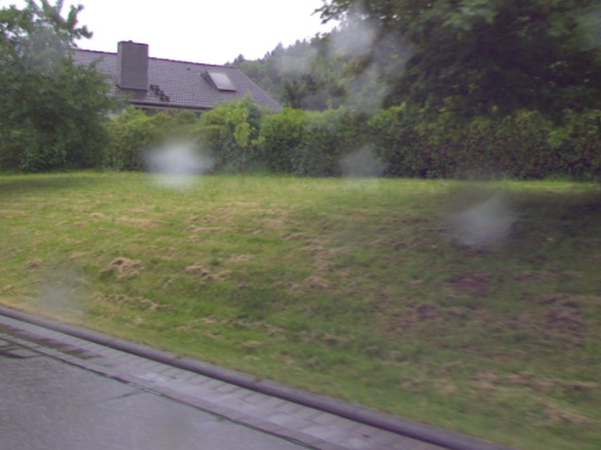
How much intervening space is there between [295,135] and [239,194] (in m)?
6.51

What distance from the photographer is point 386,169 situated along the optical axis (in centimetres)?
1707

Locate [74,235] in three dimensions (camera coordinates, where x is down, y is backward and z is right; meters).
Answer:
(0.14, -11.96, -3.63)

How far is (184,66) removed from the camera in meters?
42.2

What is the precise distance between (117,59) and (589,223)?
104 ft

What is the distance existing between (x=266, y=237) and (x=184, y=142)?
637 inches

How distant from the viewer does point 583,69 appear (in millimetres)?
7522

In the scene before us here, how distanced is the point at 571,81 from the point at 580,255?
2121mm

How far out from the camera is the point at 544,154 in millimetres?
14181

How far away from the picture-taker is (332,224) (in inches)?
364

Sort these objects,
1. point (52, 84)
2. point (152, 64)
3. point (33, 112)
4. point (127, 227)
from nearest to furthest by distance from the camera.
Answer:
1. point (127, 227)
2. point (33, 112)
3. point (52, 84)
4. point (152, 64)

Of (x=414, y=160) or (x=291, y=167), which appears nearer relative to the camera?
(x=414, y=160)

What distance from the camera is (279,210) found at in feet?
34.4

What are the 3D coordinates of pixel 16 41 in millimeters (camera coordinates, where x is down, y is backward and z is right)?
(-4531, -18322, -7169)

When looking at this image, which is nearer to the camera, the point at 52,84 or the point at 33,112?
the point at 33,112

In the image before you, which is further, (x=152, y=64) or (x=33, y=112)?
(x=152, y=64)

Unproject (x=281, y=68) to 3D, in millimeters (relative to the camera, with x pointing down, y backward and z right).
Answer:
(-11421, -53137, -1398)

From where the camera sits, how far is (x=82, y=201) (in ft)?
49.2

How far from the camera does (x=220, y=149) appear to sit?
22573 mm

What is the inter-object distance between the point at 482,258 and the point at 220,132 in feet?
53.5

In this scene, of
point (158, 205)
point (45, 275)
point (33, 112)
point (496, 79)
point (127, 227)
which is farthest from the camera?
point (33, 112)

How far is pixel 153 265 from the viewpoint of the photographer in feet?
30.8

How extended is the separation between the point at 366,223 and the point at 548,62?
3.08m
